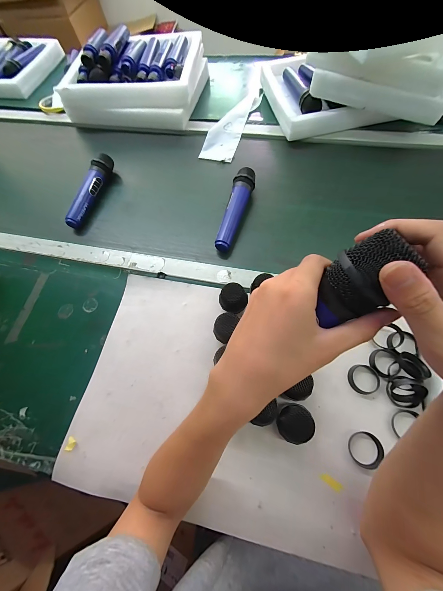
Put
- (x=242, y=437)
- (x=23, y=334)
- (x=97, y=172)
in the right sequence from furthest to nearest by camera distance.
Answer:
1. (x=97, y=172)
2. (x=23, y=334)
3. (x=242, y=437)

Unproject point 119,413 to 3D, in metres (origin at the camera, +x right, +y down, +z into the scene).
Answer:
(-0.163, 0.188, 0.379)

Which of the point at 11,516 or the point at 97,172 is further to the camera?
the point at 11,516

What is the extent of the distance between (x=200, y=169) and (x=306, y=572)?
0.81 meters

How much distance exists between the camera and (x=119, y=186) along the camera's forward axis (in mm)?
603

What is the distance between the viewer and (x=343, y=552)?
0.29 meters

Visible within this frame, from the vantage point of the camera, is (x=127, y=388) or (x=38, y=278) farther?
(x=38, y=278)

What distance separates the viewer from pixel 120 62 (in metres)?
0.64

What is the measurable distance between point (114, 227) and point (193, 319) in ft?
0.96

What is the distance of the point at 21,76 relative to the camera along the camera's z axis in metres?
0.78

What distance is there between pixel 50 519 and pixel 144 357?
693 mm

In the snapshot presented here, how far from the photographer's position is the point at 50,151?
33.94 inches

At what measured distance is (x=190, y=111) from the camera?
66.9cm

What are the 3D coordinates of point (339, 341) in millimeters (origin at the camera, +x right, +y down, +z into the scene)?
(85, 33, 171)

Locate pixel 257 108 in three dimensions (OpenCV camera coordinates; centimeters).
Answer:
(10.2, -53.0, 67.3)

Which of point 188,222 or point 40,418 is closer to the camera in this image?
point 40,418

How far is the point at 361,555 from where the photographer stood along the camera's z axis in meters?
0.29

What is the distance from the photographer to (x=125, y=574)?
0.21m

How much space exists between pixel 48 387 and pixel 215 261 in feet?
1.23

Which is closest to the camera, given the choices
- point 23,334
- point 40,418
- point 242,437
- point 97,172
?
point 242,437

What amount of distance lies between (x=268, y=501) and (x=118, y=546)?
0.19 metres

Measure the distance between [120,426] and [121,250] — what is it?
0.34 m

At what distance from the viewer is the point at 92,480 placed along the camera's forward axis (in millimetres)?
337
